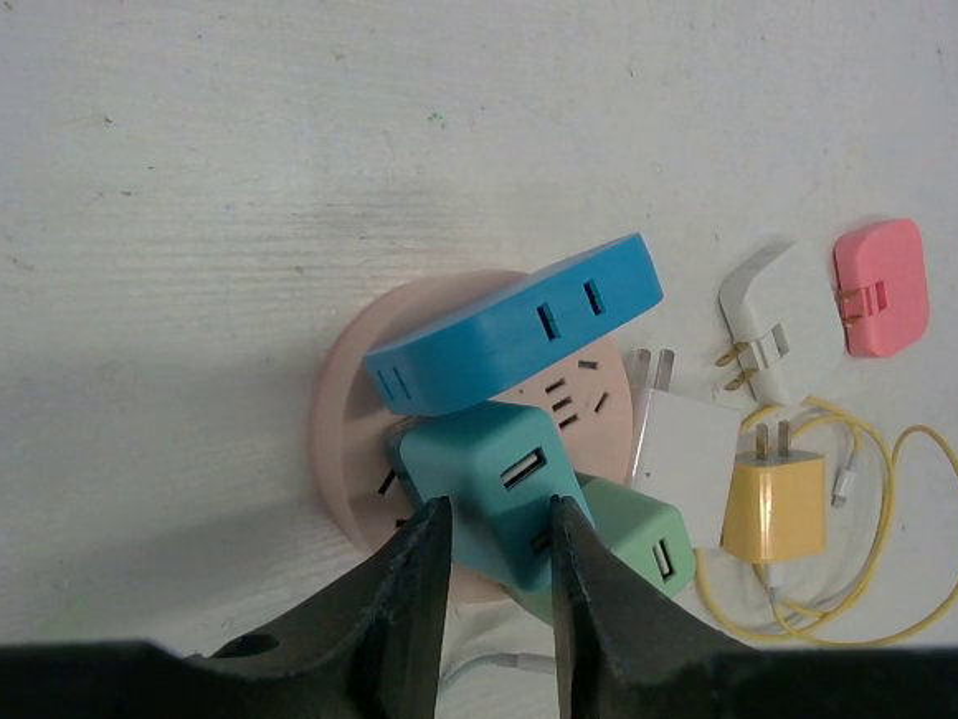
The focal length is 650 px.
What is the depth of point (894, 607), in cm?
37.5
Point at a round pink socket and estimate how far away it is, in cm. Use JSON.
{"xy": [585, 395], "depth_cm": 20.6}
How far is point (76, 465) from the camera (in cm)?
15.8
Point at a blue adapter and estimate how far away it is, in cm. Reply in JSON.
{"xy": [489, 346], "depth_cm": 12.1}
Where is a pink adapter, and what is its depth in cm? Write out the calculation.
Pixel: (879, 260)
Edge pixels: (875, 223), (890, 354)
Apparent span = sqrt((890 - 875)^2 + (354 - 223)^2) = 132 px
Physical span: about 6.6 cm
Depth = focal length * physical span / apparent span = 650 * 6.6 / 132 = 32.5 cm
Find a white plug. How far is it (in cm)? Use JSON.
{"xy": [684, 437], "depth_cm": 23.2}
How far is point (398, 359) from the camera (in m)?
0.130
